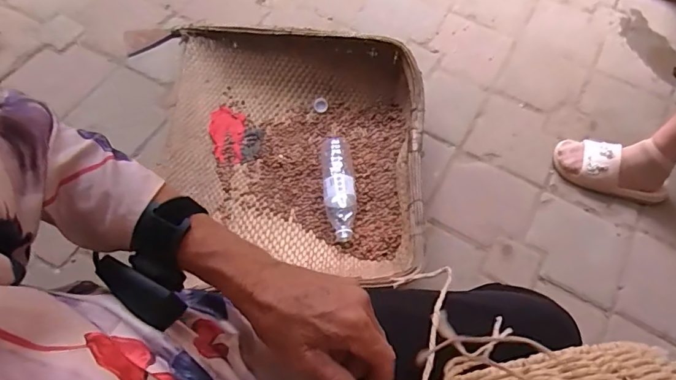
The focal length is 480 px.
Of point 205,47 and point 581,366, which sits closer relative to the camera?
point 581,366

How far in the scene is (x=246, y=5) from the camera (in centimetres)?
131.2

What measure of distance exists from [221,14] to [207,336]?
3.647ft

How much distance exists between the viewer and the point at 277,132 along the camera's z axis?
1081 millimetres

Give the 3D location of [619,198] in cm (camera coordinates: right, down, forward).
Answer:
(63.2, 1.9, 106.8)

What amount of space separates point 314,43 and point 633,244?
821 mm

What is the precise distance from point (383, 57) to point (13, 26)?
971mm

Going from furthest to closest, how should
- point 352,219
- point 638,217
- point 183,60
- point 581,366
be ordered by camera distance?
1. point 183,60
2. point 638,217
3. point 352,219
4. point 581,366

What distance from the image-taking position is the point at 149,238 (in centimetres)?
36.5

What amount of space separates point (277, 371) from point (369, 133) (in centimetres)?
76.6

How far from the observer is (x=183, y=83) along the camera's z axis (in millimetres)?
1143

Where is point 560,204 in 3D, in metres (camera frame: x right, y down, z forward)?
(0.497, 0.032, 1.064)

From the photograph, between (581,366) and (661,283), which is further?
(661,283)

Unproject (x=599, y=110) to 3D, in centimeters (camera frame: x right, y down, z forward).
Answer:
(65.6, -20.1, 119.3)

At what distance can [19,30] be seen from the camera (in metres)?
1.230

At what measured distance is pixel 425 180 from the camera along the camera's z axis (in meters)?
1.054

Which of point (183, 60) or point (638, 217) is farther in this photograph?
point (183, 60)

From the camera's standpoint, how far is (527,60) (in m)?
1.275

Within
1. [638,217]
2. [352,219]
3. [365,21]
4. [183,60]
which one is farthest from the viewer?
[365,21]

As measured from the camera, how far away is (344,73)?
3.605 ft

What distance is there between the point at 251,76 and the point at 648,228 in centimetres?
96.1

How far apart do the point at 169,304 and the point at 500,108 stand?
103.1cm

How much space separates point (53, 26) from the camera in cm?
124.3
